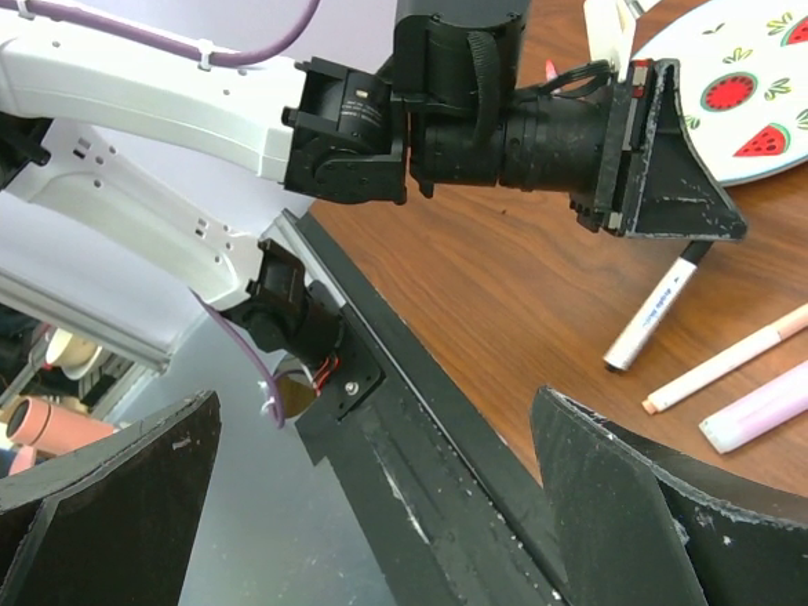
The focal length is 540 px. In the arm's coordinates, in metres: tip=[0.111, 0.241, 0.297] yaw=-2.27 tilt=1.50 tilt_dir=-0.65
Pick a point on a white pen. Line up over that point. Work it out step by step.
White pen: at (629, 347)
Where the gripper would land: (655, 571)
Gap right in the picture: about 0.027 m (as if seen from straight overhead; perspective puts the point's pixel left of the landing spot)
Gap up in the picture: about 0.144 m
Picture right, in the arm's axes = (cos(yaw), sin(yaw)) = (cos(-2.27), sin(-2.27)) = (-0.644, -0.765)
Picture up, in the arm's axes = (-sin(yaw), cos(yaw)) = (0.765, -0.644)
Move = gap right * picture right + gap up * picture up = 0.027 * (-0.644, -0.765) + 0.144 * (0.765, -0.644) = (0.093, -0.113) m
Goal = tip + move = (0.111, 0.241) + (0.093, -0.113) = (0.204, 0.128) m
Distance to move = sqrt(0.093^2 + (-0.113)^2) = 0.146 m
Lined up before moving (within 0.02 m)? 0.146 >= 0.02, so no
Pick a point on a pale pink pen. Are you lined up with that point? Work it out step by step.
Pale pink pen: at (778, 402)
Where the gripper would land: (655, 571)
Gap right in the picture: about 0.096 m
Gap up in the picture: about 0.080 m
Picture right, in the arm's axes = (cos(yaw), sin(yaw)) = (cos(-2.27), sin(-2.27)) = (-0.644, -0.765)
Picture up, in the arm's axes = (-sin(yaw), cos(yaw)) = (0.765, -0.644)
Move = gap right * picture right + gap up * picture up = 0.096 * (-0.644, -0.765) + 0.080 * (0.765, -0.644) = (-0.001, -0.125) m
Goal = tip + move = (0.111, 0.241) + (-0.001, -0.125) = (0.110, 0.116) m
Distance to move = sqrt((-0.001)^2 + (-0.125)^2) = 0.125 m
Lined up (within 0.02 m)? 0.125 >= 0.02, so no
